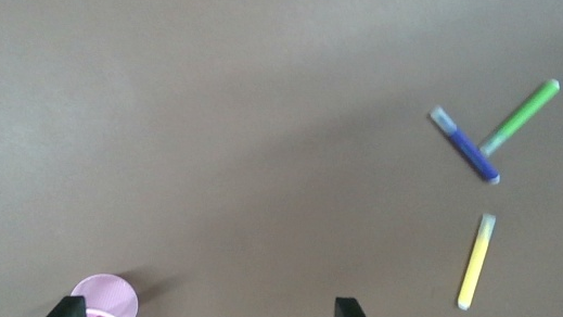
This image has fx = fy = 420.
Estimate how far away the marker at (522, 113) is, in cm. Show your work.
Actual size ≈ 13.7 cm
Opposite edges: (482, 152), (557, 81)
Size in pixels = √((557 - 482)² + (152 - 81)²) = 103 px
Distance from the camera = focal length · actual size / size in pixels = 420 · 13.7 / 103 = 55.9 cm
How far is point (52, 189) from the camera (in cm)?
48.8
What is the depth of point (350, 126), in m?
0.528
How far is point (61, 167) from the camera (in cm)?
48.6
